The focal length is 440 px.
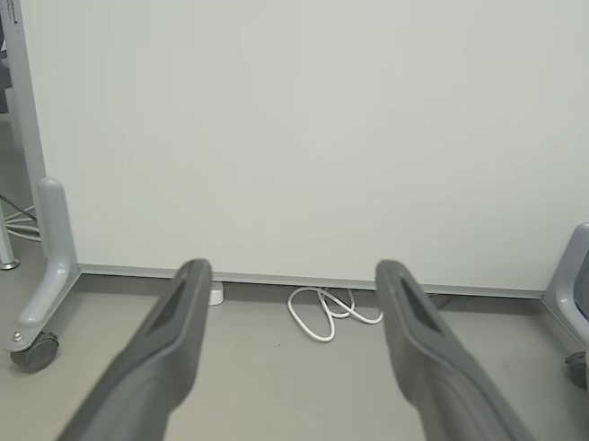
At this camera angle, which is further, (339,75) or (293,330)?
(293,330)

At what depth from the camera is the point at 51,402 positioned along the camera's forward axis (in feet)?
2.053

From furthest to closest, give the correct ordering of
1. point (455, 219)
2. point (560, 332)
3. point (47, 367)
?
point (560, 332) > point (455, 219) > point (47, 367)

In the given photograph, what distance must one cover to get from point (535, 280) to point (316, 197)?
1.576 feet

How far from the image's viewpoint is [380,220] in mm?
776

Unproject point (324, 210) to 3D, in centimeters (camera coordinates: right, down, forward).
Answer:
(5.3, -1.8, 76.2)

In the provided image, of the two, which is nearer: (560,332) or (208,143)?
(208,143)

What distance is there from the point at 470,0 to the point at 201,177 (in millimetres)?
476

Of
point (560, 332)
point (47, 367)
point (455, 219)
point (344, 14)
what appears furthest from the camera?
point (560, 332)

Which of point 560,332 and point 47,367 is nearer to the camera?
point 47,367

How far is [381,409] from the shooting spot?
669 millimetres

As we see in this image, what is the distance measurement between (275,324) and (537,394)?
1.556 ft

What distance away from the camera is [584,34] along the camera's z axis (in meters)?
0.638

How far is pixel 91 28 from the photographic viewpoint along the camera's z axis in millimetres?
620

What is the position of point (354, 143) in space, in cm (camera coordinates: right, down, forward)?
(9.7, -12.3, 70.8)

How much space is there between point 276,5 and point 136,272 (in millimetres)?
513

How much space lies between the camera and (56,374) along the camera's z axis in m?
0.672

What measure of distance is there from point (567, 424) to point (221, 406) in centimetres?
55.3

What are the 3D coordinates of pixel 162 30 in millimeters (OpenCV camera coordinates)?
(-183, -263, 624)

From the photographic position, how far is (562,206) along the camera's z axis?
2.536ft

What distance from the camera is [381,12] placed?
619 mm

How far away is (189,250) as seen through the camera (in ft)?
2.595

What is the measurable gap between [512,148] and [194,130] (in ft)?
1.689
